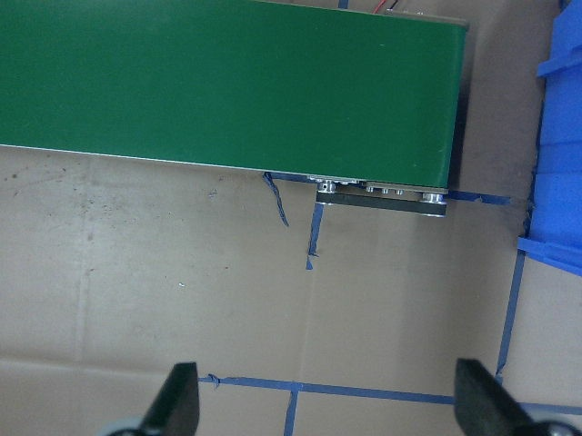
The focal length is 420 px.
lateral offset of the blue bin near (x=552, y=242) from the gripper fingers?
The sideways correction needed to align the end effector with the blue bin is 9.9 inches right.
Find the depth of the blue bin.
The blue bin appears at a camera distance of 16.9 inches.
